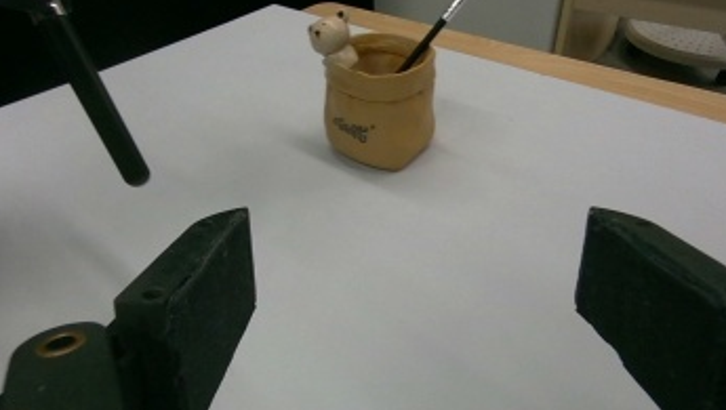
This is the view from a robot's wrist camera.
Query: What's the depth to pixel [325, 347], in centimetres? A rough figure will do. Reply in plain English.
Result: Along the camera's viewing axis, pixel [325, 347] is 23 cm out.
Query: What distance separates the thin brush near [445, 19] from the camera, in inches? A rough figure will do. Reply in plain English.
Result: The camera sees the thin brush near [445, 19] at a depth of 12 in.
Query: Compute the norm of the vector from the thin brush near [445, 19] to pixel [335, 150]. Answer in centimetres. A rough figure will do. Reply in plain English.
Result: The direct distance between the thin brush near [445, 19] and pixel [335, 150] works out to 13 cm.
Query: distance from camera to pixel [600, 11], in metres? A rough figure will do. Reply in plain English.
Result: Pixel [600, 11] is at a depth of 1.34 m.
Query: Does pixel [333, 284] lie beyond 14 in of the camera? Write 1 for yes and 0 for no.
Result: 0
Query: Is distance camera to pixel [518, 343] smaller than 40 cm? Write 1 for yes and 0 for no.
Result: 1
